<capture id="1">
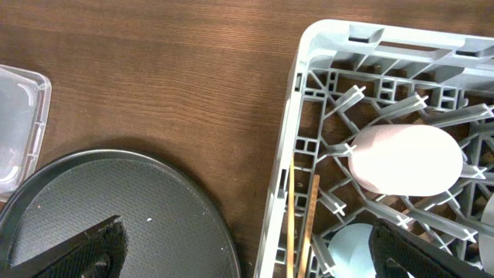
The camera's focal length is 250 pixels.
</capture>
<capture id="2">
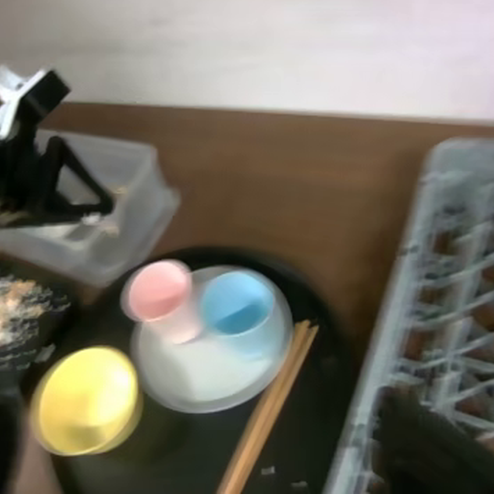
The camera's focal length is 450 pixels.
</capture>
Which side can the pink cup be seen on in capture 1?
right
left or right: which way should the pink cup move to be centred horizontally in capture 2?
right
